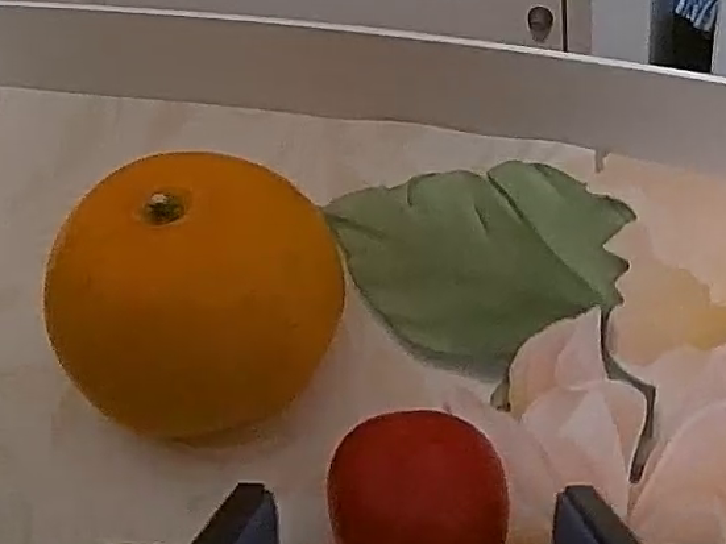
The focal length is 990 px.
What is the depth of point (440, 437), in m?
0.159
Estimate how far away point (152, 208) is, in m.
0.174
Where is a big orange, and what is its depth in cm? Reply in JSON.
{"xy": [194, 277], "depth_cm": 16.9}
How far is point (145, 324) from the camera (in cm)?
16.9
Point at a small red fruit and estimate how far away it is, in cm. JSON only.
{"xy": [420, 509], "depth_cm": 15.2}
